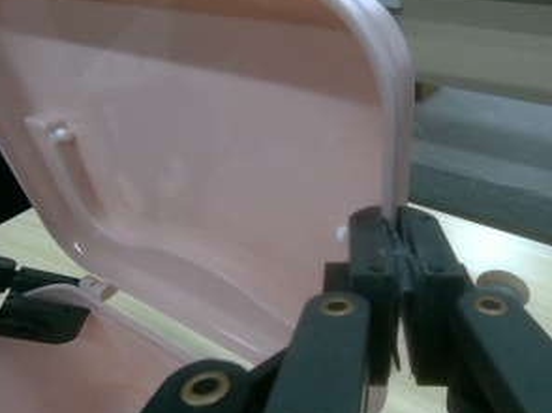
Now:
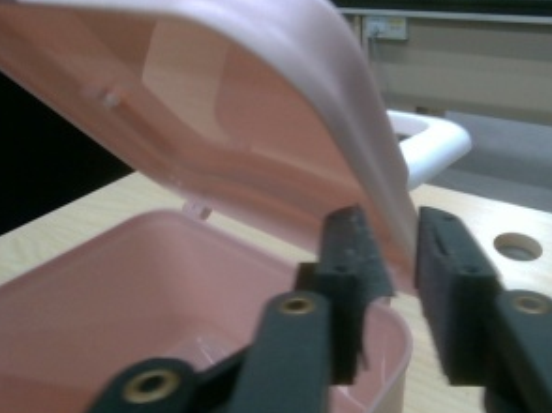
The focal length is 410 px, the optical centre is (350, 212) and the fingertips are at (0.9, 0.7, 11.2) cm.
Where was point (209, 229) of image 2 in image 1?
[109, 314]
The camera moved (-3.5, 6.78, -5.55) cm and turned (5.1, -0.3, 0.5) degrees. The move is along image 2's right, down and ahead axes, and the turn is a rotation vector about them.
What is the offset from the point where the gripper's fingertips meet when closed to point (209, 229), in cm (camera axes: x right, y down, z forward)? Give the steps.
Same point in image 1: (109, 314)
Lens distortion: small
Without the rotation = (109, 314) rotated by (-5.1, 0.3, -0.5) degrees = (107, 356)
Shift in y = 356 − 229 = 127 px
Pixels from centre = 356 − 212 = 144 px
Depth = (focal length × move down − pixels from centre × move ahead) / shift = (410 × 6.78 − 144 × (-5.55)) / 127 = (2779.8 − (-799.2)) / 127 = 3579 / 127 = 28.2 cm
Right of the camera = (x − centre x) × depth / focal length = (209 − 350) × 28.2 / 410 = -9.7 cm
Down from the camera = (y − centre y) × depth / focal length = (229 − 212) × 28.2 / 410 = 1.2 cm
From the fingertips = (right, down, depth) − fingertips = (-9.7, 1.2, 28.2) − (0.9, 0.7, 11.2) = (-10.6, 0.5, 17.0) cm
Between the fingers? no
